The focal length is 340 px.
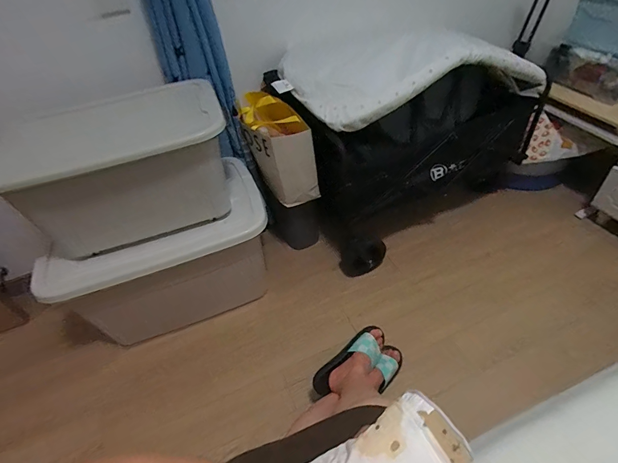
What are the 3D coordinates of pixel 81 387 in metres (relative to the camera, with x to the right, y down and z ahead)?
(-0.702, 0.483, 1.055)

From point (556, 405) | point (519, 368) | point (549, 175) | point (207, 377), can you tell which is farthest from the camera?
point (549, 175)

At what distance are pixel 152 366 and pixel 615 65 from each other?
6.064ft

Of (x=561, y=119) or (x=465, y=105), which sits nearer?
(x=465, y=105)

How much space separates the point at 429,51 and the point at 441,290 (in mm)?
761

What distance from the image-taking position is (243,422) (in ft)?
3.153

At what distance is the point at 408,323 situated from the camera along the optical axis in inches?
44.73

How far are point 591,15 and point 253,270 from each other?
1574 millimetres

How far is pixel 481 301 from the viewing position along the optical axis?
116.7 centimetres

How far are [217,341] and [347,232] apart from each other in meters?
0.589

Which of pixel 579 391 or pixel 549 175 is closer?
pixel 579 391

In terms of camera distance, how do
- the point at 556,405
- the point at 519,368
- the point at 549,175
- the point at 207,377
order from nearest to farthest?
the point at 556,405 → the point at 519,368 → the point at 207,377 → the point at 549,175

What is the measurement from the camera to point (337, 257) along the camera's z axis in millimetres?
1297

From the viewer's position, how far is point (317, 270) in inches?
51.37

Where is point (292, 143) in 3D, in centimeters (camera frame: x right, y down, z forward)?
(-4.9, -26.4, 102.2)

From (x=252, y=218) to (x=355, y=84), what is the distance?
1.635ft

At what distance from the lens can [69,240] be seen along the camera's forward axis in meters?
0.986

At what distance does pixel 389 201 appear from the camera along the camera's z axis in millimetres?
1173

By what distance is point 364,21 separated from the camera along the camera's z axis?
1.221 metres

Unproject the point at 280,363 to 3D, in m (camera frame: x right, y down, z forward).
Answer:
(-0.088, 0.411, 1.066)

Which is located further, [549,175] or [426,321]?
[549,175]

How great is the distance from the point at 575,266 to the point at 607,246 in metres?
0.161

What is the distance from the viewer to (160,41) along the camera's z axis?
3.326 ft
